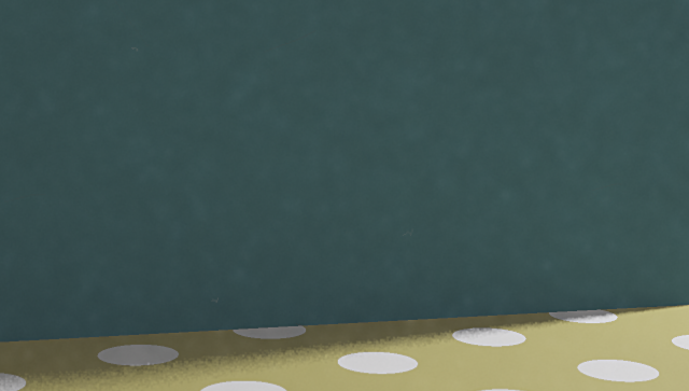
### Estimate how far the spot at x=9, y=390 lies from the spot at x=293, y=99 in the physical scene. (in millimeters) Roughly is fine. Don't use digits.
one hundred three millimetres

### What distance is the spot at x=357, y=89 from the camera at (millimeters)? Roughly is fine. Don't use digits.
three hundred thirty millimetres

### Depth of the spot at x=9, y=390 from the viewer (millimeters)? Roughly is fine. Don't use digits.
two hundred seventy-two millimetres

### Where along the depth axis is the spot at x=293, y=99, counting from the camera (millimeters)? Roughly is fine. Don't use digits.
three hundred twenty-five millimetres

